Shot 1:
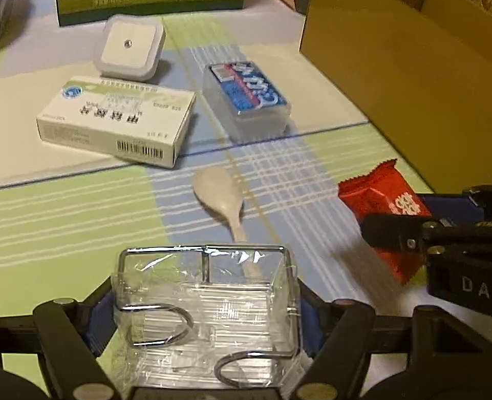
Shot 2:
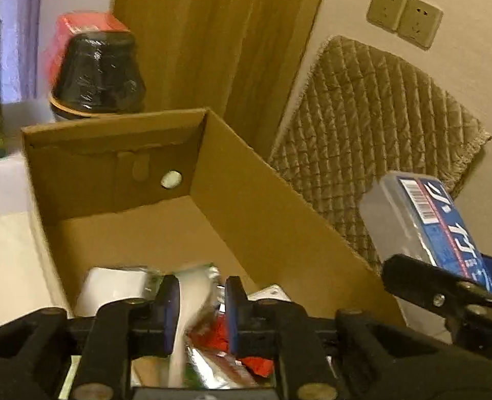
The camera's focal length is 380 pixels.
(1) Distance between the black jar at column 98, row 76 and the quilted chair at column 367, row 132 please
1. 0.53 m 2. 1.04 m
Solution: 1.
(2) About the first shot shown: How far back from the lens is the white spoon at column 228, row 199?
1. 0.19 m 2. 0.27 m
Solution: 2.
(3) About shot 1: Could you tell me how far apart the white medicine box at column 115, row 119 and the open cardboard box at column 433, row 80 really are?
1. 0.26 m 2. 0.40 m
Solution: 1.
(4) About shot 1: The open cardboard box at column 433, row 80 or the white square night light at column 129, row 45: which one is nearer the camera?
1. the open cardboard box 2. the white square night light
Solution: 1.
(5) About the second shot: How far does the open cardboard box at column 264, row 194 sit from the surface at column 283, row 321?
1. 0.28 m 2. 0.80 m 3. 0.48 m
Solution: 1.
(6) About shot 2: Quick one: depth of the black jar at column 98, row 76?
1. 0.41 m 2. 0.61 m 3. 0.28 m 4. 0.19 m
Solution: 1.
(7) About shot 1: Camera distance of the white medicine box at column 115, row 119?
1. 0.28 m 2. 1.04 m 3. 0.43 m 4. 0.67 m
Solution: 1.
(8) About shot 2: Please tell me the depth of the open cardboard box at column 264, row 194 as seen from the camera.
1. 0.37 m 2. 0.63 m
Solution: 1.
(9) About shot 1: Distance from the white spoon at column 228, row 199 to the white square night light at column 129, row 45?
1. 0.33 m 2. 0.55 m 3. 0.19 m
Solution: 3.
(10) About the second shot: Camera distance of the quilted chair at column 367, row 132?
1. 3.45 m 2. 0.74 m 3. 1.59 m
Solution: 2.
